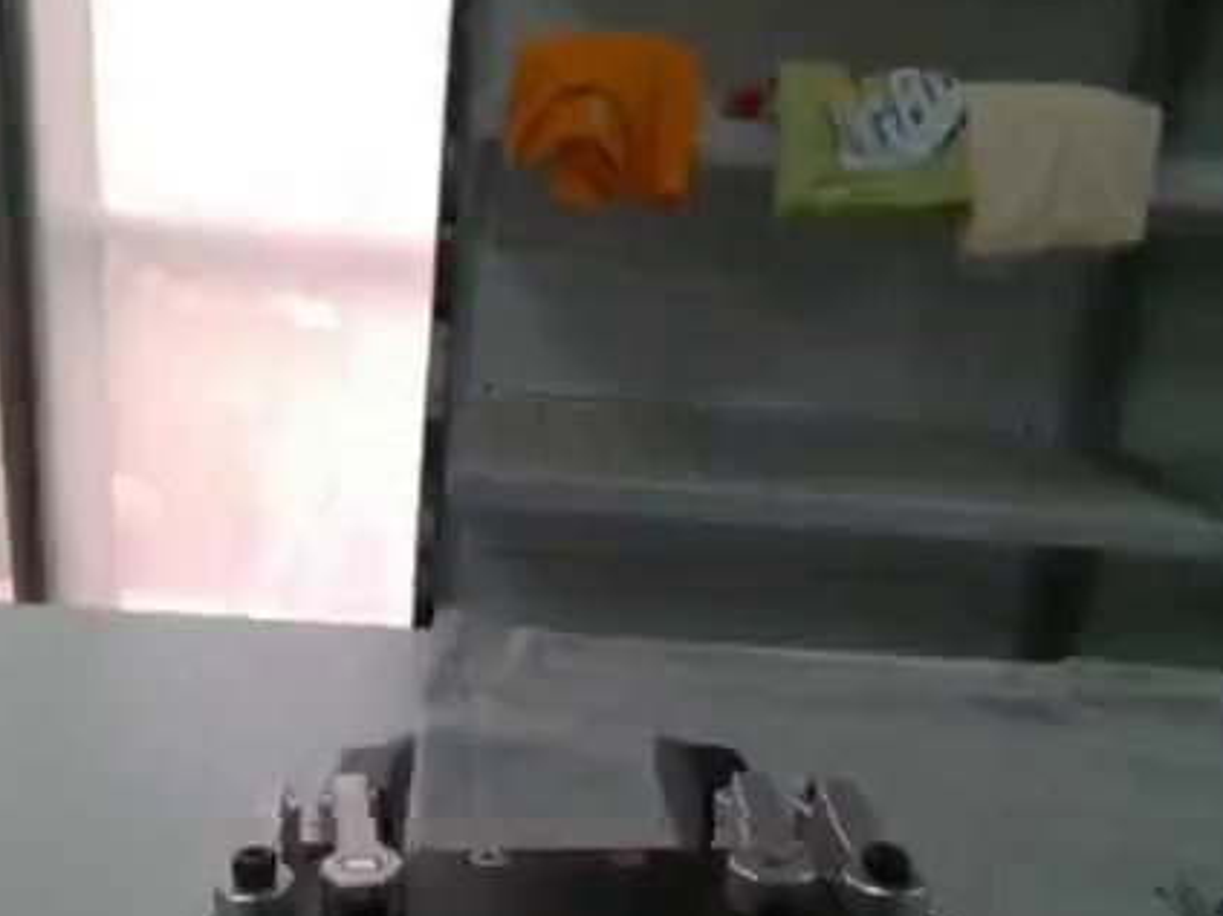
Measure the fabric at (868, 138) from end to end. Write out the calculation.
Actual size ~ 17.6 cm
Edges: (782, 138), (961, 138)
Size in pixels = 961 - 782 = 179 px
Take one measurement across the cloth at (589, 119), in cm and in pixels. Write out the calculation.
Actual size ~ 17.5 cm
Edges: (510, 119), (695, 119)
Size in pixels = 695 - 510 = 185 px
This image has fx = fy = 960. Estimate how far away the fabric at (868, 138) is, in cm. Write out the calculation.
Distance = focal length * actual size / size in pixels = 960 * 17.6 / 179 = 94.4 cm
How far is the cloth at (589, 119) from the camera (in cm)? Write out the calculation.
Distance = focal length * actual size / size in pixels = 960 * 17.5 / 185 = 90.8 cm
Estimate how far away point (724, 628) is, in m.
1.430
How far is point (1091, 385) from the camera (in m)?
1.346
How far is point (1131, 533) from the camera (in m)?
1.037
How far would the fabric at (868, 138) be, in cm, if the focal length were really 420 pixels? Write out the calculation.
Distance = focal length * actual size / size in pixels = 420 * 17.6 / 179 = 41.3 cm
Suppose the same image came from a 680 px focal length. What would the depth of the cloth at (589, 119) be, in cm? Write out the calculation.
Distance = focal length * actual size / size in pixels = 680 * 17.5 / 185 = 64.3 cm
